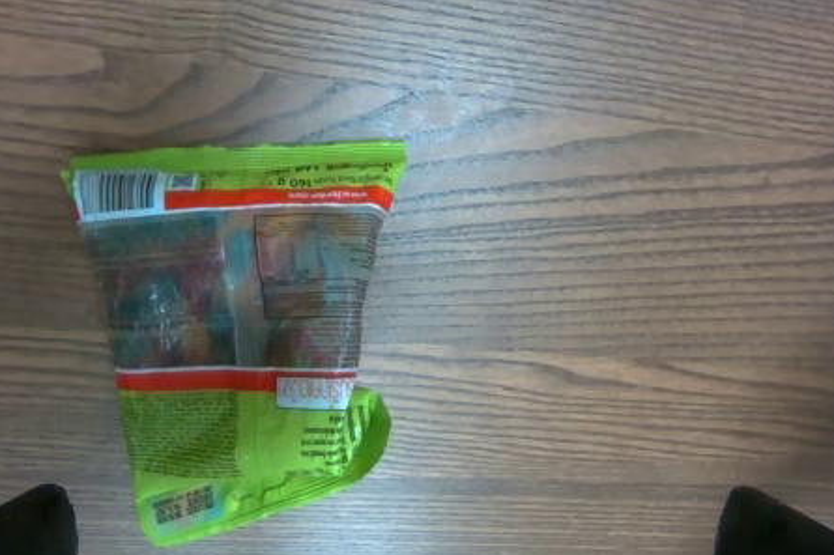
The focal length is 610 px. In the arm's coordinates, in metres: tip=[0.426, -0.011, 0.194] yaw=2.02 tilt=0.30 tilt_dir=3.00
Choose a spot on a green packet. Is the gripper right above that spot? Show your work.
Green packet: pixel (230, 230)
Spot straight below the gripper: (319, 313)
Error right in the image ≈ -0.034 m
Error up in the image ≈ 0.031 m
Image right, in the arm's axes = (cos(yaw), sin(yaw)) = (cos(2.02), sin(2.02)) = (-0.434, 0.901)
Image up, in the arm's axes = (-sin(yaw), cos(yaw)) = (-0.901, -0.434)
Move = error right × image right + error up × image up = -0.034 × (-0.434, 0.901) + 0.031 × (-0.901, -0.434) = (-0.013, -0.044) m
New position = tip + move = (0.426, -0.011) + (-0.013, -0.044) = (0.413, -0.055) m
Distance to move = √((-0.013)² + (-0.044)²) = 0.046 m
Lined up (within 0.02 m)? 0.046 ≥ 0.02, so no
